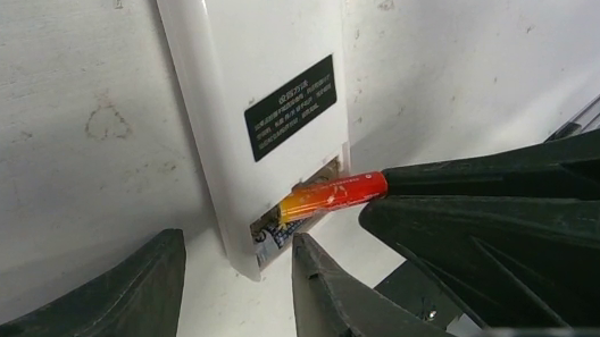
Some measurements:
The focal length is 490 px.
The side of the gripper that the small black sticker is on is the right.
The forward distance from the fingertips along the approach axis to the small black sticker is two centimetres.
